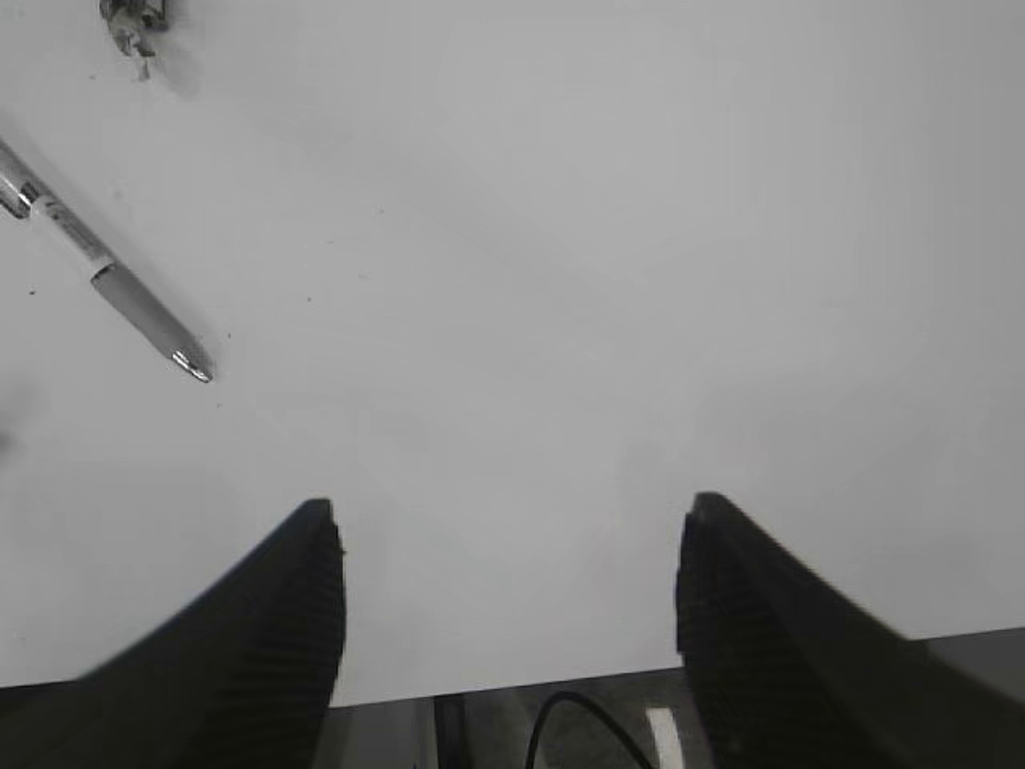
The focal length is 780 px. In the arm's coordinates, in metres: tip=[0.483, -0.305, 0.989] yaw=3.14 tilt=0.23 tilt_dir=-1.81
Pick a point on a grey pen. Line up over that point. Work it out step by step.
Grey pen: at (26, 199)
Where the gripper would land: (471, 317)
Error right in the image ~ -0.162 m
Error up in the image ~ 0.047 m
Image right, in the arm's axes = (cos(yaw), sin(yaw)) = (cos(3.14), sin(3.14)) = (-1.000, 0.002)
Image up, in the arm's axes = (-sin(yaw), cos(yaw)) = (-0.002, -1.000)
Move = error right * image right + error up * image up = -0.162 * (-1.000, 0.002) + 0.047 * (-0.002, -1.000) = (0.162, -0.047) m
New position = tip + move = (0.483, -0.305) + (0.162, -0.047) = (0.645, -0.352) m
Distance to move = sqrt(0.162**2 + (-0.047)**2) = 0.169 m
Lined up before moving (within 0.02 m)? 0.169 >= 0.02, so no
